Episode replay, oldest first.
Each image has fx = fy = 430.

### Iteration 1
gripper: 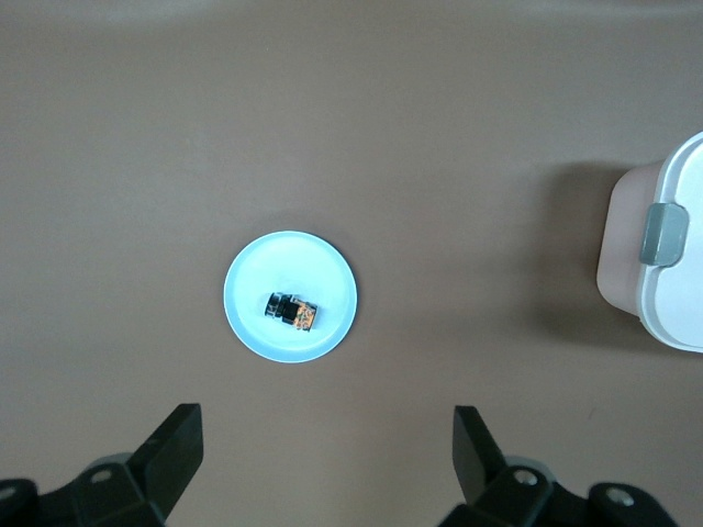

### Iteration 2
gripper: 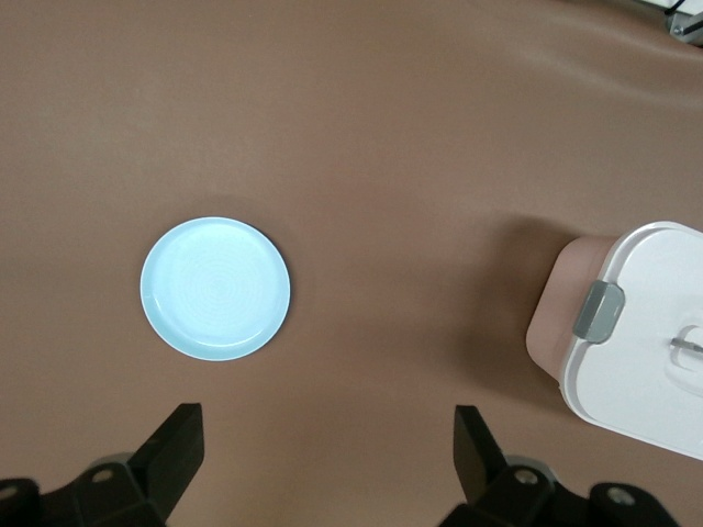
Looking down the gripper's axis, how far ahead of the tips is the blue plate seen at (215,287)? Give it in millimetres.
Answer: 390 millimeters.
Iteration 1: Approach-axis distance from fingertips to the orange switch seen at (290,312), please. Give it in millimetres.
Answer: 415 millimeters.
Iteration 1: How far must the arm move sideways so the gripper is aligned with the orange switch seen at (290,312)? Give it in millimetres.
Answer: Left: 78 millimeters.
